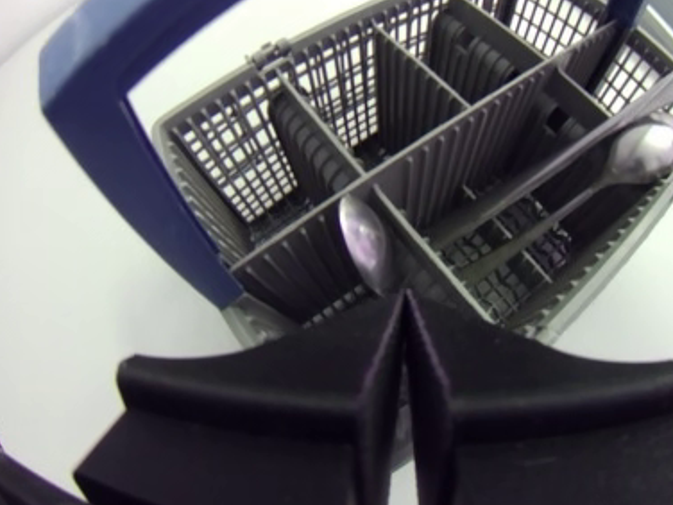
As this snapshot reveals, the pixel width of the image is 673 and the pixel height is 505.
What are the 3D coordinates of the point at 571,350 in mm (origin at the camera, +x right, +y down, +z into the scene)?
(136, 63, 208)

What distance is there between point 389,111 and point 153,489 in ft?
0.632

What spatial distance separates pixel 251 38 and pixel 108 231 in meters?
0.203

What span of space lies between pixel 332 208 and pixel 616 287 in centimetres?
20.2

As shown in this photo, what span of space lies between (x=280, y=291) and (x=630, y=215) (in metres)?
0.134

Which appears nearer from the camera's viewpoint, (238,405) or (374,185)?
(238,405)

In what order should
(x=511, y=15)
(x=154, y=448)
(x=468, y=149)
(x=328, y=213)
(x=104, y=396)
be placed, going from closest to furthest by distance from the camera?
1. (x=154, y=448)
2. (x=328, y=213)
3. (x=468, y=149)
4. (x=511, y=15)
5. (x=104, y=396)

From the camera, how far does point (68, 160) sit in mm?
304

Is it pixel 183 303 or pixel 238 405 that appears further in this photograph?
pixel 183 303

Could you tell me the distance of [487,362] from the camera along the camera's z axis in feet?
0.182

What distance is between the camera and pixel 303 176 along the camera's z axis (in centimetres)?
17.5

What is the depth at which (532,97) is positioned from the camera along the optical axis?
148 millimetres

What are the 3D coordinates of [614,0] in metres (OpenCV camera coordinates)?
(0.133, -0.121, 0.135)

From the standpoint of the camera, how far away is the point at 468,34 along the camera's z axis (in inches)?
6.71

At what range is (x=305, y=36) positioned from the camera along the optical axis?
0.151 metres

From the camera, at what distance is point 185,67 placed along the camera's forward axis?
318 mm

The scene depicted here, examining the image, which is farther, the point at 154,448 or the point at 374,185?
the point at 374,185

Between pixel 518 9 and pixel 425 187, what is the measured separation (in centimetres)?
15.6

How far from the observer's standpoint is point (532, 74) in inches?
5.25

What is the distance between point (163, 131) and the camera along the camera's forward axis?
149 millimetres

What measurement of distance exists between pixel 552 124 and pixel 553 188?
0.033 m

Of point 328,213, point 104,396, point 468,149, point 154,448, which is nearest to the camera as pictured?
point 154,448

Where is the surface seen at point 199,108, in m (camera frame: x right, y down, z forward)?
(-0.057, -0.055, 0.150)
